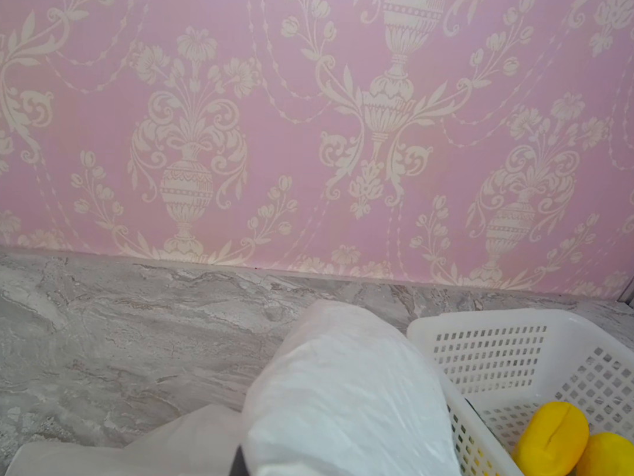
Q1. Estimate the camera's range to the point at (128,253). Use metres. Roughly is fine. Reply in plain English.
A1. Relative to the camera, the point at (128,253) sits at a depth of 0.62m.

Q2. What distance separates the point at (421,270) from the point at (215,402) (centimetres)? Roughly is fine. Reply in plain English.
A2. The point at (421,270) and the point at (215,402) sit about 46cm from each other.

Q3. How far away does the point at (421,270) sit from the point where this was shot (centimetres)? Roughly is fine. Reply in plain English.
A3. The depth of the point at (421,270) is 76cm.

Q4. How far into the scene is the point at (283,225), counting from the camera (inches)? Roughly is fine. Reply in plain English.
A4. In this image, the depth of the point at (283,225) is roughly 26in.

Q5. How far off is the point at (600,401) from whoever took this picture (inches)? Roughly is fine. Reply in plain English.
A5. In camera coordinates, the point at (600,401) has a depth of 20in.

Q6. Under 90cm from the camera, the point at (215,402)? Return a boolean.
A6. True

